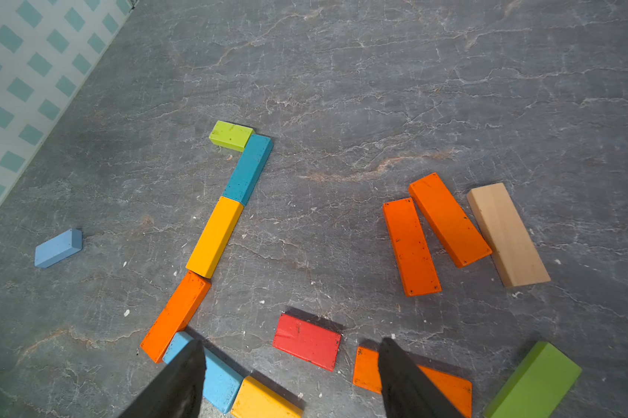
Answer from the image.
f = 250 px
The red block at pixel (301, 339): how far in front of the fingers, along the direction the hand points? Report lengths in centimeters. Leave out the unit. 10.2
The light blue block at pixel (63, 246): how far in front of the fingers, along the direction the hand points? Report lengths in centimeters. Leave out the unit. 22.8
The orange block at pixel (192, 289): how far in front of the fingers, along the direction the hand points? Report lengths in centimeters. Leave out the unit. 15.4
The green block at pixel (523, 405): how far in front of the fingers, along the direction the hand points? Report lengths in centimeters. Leave out the unit. 4.9
For this frame, decide whether the end effector is aligned with the red block at pixel (301, 339) to within 5 centimetres. Yes or no? No.
